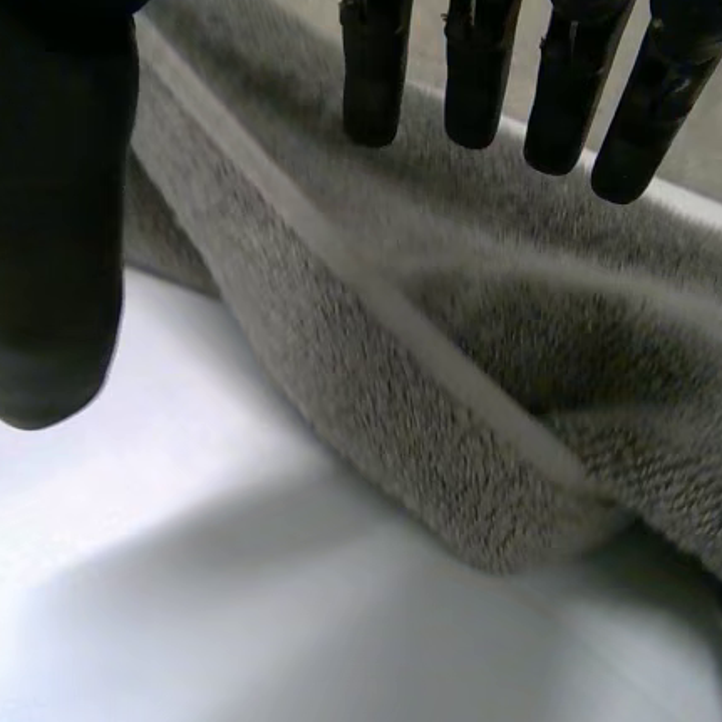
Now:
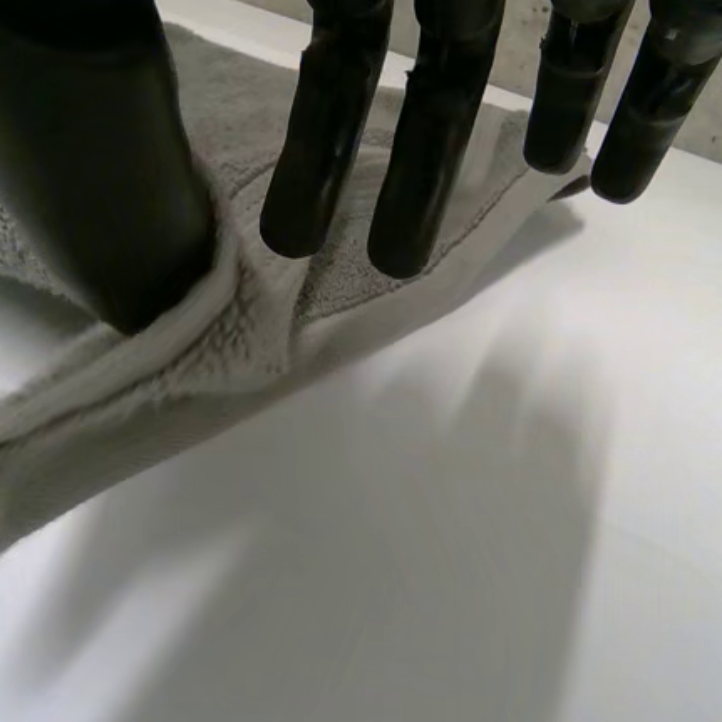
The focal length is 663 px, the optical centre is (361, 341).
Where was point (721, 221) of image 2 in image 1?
out of view
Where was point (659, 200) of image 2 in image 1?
out of view
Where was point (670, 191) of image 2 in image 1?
out of view
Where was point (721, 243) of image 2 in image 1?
out of view
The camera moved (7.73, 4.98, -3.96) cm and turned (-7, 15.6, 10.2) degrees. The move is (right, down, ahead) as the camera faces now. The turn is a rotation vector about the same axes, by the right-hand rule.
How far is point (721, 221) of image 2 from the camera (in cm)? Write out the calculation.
Same point in image 1: out of view, so can't triangulate
Depth ≈ 50.9 cm
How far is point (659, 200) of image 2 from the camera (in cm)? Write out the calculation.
Same point in image 1: out of view, so can't triangulate
Depth ≈ 51.7 cm
